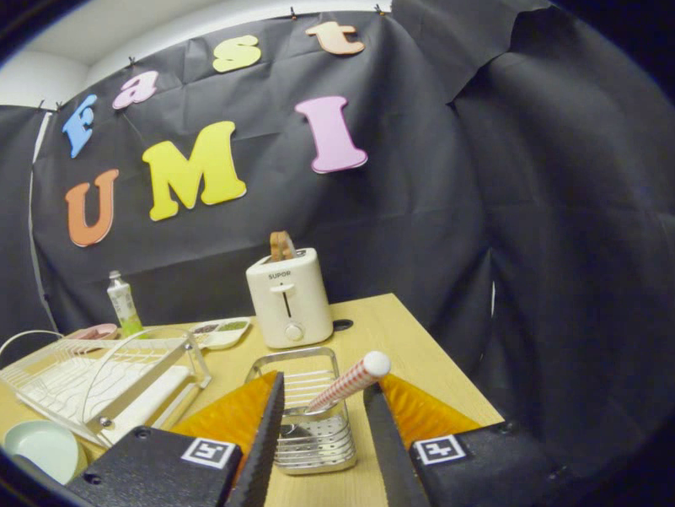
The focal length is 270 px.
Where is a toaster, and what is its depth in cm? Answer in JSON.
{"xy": [289, 299], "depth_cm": 42.3}
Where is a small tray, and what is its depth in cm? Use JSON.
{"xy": [220, 332], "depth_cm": 54.0}
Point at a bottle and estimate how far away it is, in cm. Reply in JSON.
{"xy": [123, 303], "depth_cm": 52.2}
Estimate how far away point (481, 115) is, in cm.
54.8
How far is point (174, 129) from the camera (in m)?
0.69
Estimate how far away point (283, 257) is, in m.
0.49
